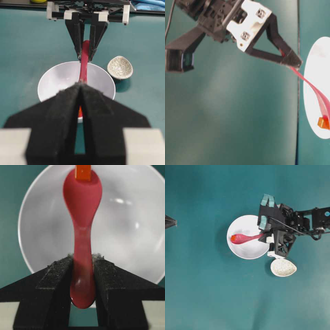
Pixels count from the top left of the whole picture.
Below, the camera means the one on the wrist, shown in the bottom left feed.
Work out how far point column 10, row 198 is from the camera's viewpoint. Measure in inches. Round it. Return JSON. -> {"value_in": 12}
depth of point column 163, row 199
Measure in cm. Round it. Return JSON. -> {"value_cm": 21}
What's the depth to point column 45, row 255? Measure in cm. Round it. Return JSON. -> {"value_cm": 25}
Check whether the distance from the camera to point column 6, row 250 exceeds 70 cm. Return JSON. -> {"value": false}
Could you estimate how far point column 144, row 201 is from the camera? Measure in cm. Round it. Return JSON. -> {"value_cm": 24}
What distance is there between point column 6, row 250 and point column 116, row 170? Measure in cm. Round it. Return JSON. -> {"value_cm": 17}
